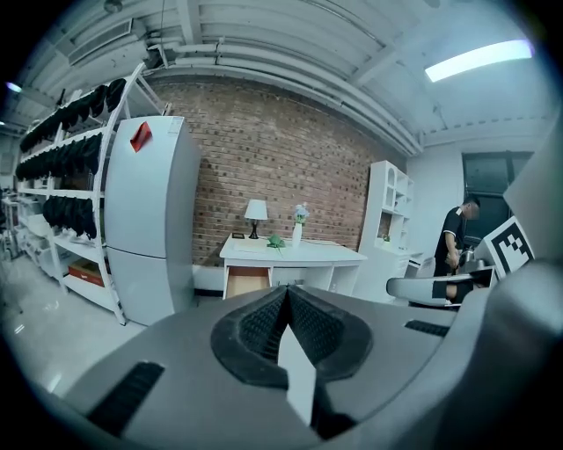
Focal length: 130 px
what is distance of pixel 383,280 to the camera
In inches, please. 50.2 inches
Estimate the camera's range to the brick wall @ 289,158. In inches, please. 54.5 inches
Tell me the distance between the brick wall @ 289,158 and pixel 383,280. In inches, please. 70.5 inches
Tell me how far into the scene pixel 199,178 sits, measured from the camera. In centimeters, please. 113.9 centimeters
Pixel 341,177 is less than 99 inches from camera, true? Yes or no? Yes
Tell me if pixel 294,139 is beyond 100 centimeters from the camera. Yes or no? Yes
